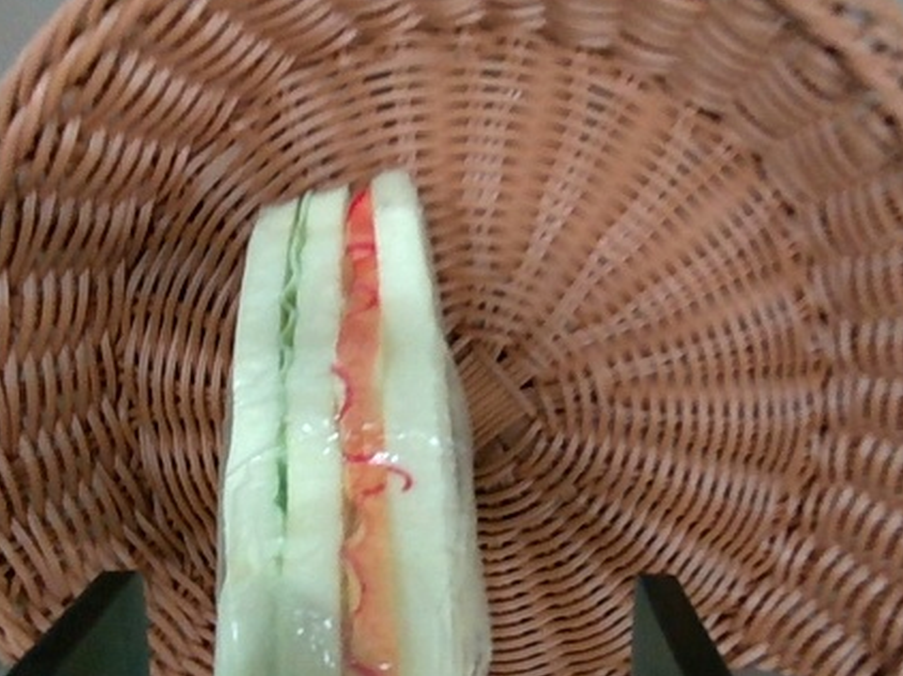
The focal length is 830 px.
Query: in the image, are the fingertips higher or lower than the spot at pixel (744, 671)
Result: higher
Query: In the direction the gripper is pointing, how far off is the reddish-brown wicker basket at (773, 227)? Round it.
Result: ~9 centimetres
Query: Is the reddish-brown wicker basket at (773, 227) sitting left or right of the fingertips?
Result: right
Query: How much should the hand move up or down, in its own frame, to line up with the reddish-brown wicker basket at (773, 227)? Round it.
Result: 7 centimetres up
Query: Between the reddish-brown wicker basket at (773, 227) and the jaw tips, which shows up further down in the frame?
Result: the jaw tips
